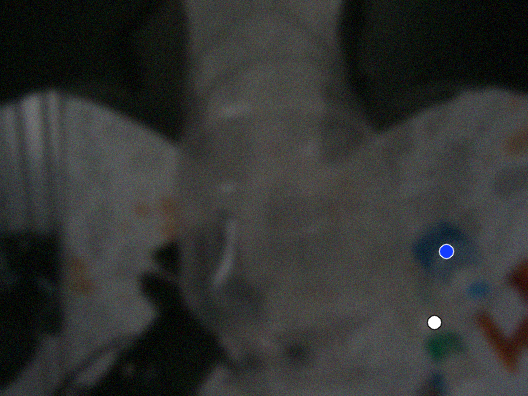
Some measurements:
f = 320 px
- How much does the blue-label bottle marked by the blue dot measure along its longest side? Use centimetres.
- 14.2 cm
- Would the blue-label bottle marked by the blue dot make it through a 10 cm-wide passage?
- yep
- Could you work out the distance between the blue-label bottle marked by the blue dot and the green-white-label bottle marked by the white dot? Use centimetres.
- 9.5 cm
